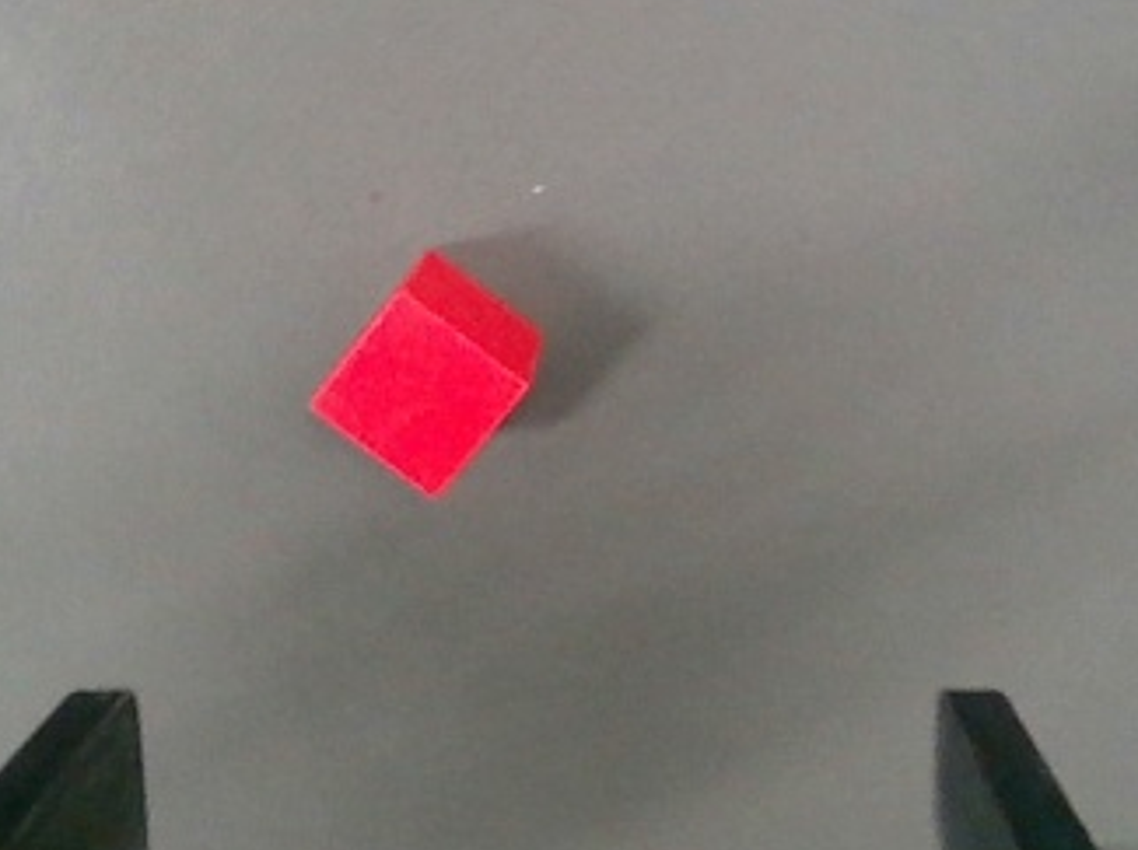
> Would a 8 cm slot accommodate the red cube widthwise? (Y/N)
Y
